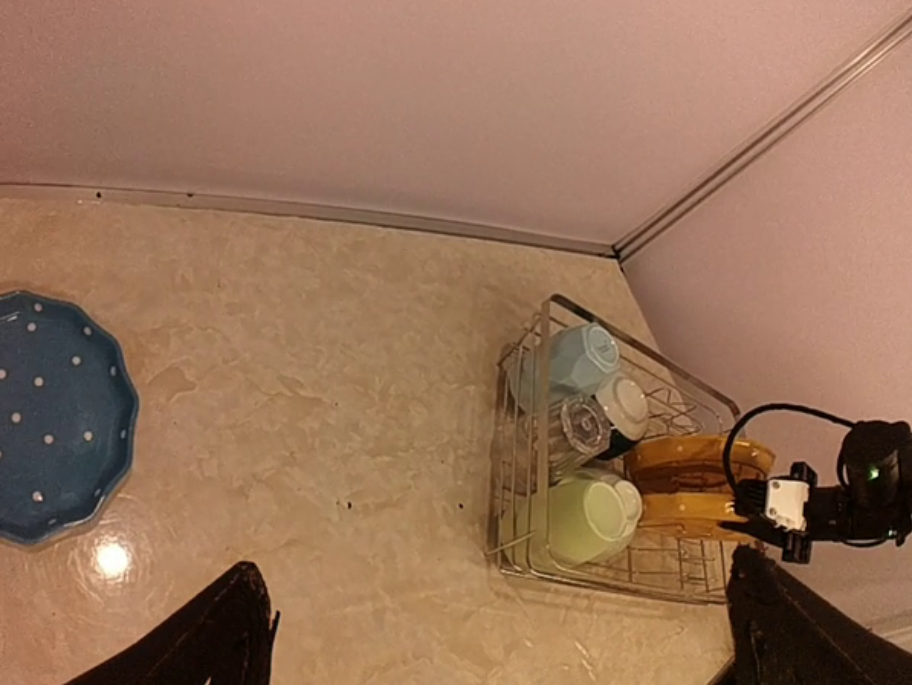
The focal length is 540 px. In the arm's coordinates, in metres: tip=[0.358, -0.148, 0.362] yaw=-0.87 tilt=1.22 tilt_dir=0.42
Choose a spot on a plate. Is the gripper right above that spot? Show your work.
Plate: pixel (69, 401)
Going straight down, the gripper lands at: (213, 638)
Gap right in the image ≈ -0.153 m
Gap up in the image ≈ 0.142 m
Image right, in the arm's axes = (cos(yaw), sin(yaw)) = (cos(-0.87), sin(-0.87)) = (0.645, -0.764)
Image up, in the arm's axes = (-sin(yaw), cos(yaw)) = (0.764, 0.645)
Move = gap right × image right + gap up × image up = -0.153 × (0.645, -0.764) + 0.142 × (0.764, 0.645) = (0.010, 0.208) m
Target = tip + move = (0.358, -0.148) + (0.010, 0.208) = (0.368, 0.060) m
Length of the move = √(0.010² + 0.208²) = 0.208 m
Lined up (within 0.02 m)? 0.208 ≥ 0.02, so no
